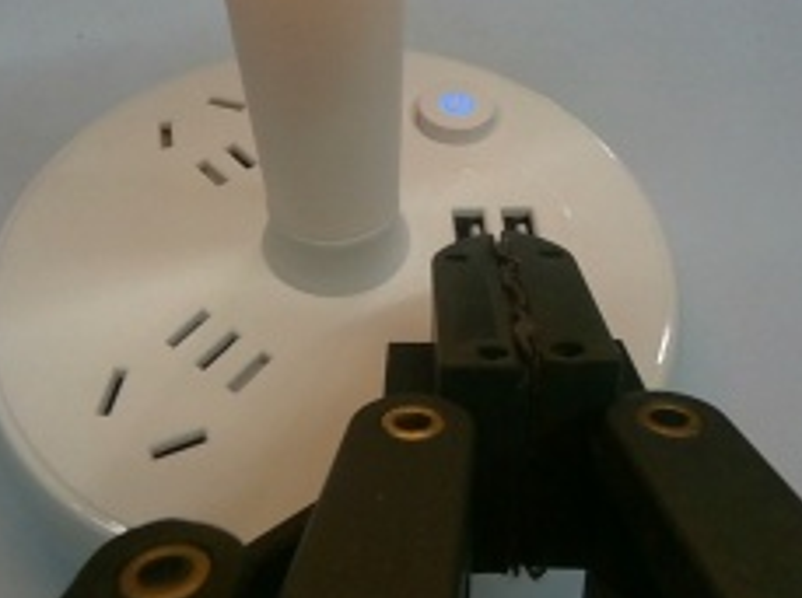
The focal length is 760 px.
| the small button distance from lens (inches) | 5.7 |
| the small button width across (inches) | 0.6 |
